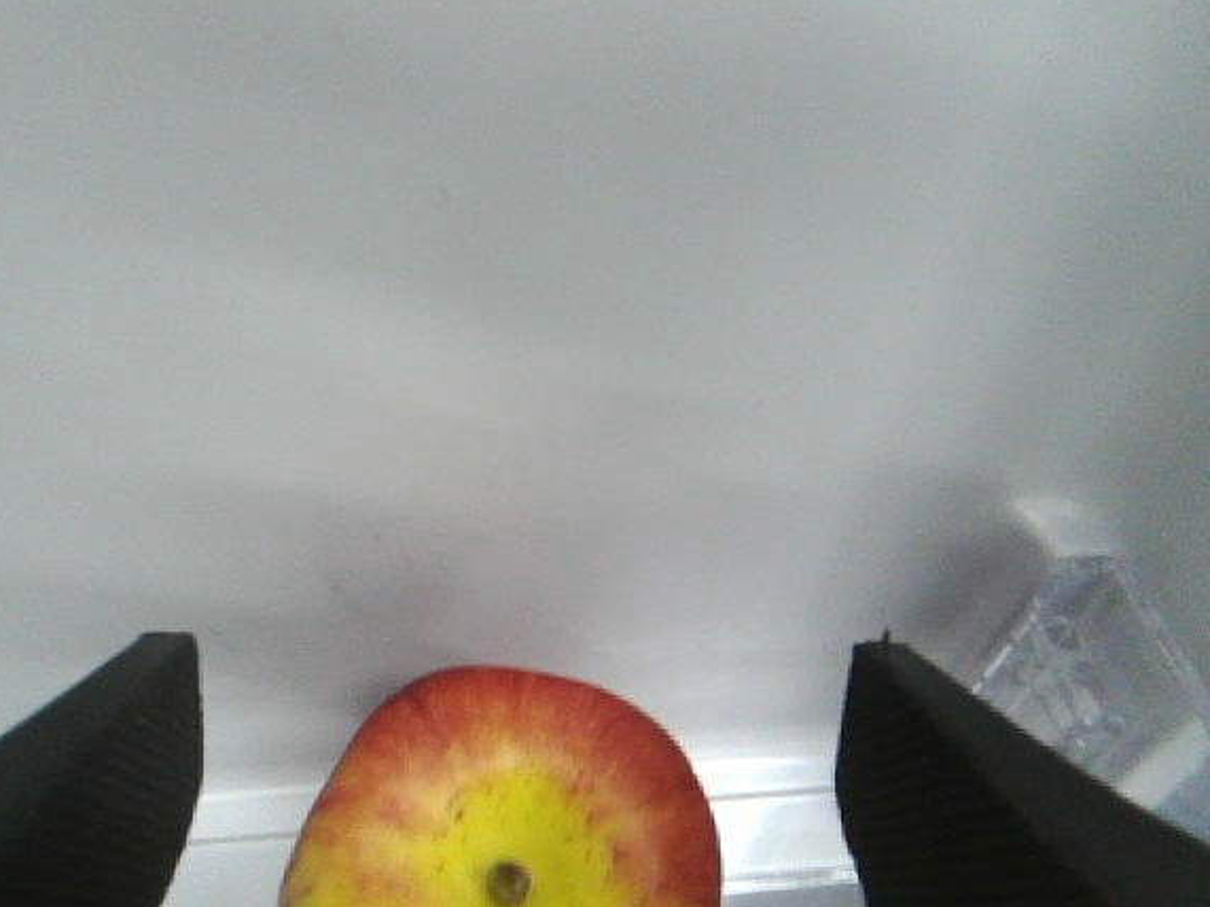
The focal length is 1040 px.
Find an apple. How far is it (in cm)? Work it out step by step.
Location: (511, 829)
Endpoints: (301, 829), (715, 829)
Apparent size = 715 − 301 = 414 px
Physical size ≈ 7.0 cm
Distance = focal length × physical size ÷ apparent size = 1040 × 7.0 ÷ 414 = 17.6 cm
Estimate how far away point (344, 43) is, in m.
0.158
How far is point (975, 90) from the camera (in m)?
0.164
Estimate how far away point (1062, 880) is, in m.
0.077
